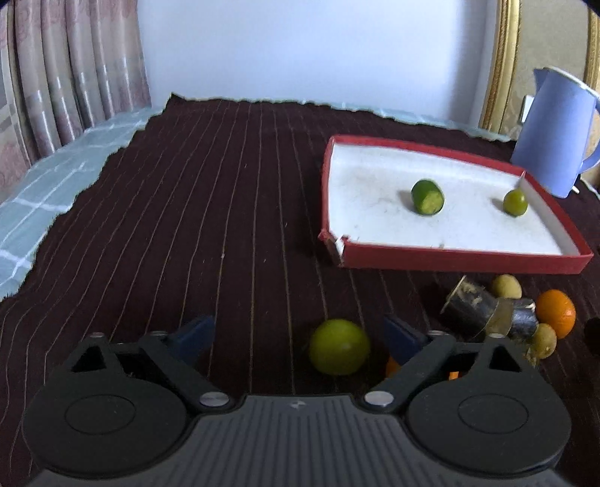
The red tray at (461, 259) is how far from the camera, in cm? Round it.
It's roughly 20 cm from the lens.
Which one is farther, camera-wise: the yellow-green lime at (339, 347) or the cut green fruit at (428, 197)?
The cut green fruit.
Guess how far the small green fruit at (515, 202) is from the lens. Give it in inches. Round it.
10 in from the camera.
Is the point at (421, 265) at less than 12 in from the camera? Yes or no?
Yes
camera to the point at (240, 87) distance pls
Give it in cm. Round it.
Depth: 86 cm.
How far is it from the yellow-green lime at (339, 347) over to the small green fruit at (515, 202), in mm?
Somewhere around 294 mm.
